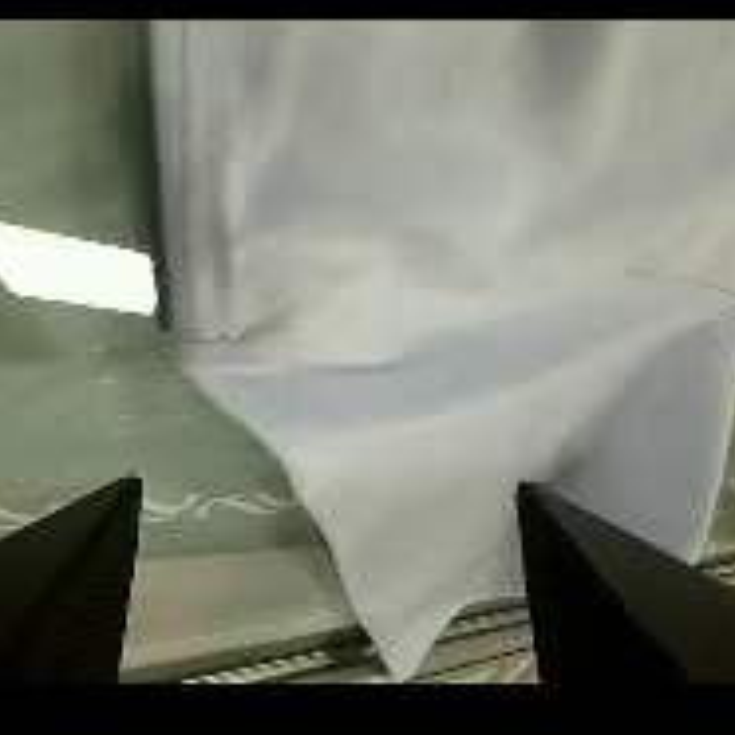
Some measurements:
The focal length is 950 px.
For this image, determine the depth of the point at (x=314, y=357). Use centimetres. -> The range from the camera to the point at (x=314, y=357) is 22.8 cm.
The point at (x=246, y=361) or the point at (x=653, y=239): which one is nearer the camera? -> In the comparison between the point at (x=246, y=361) and the point at (x=653, y=239), the closer to the camera is the point at (x=246, y=361).
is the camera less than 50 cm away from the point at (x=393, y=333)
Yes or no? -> yes
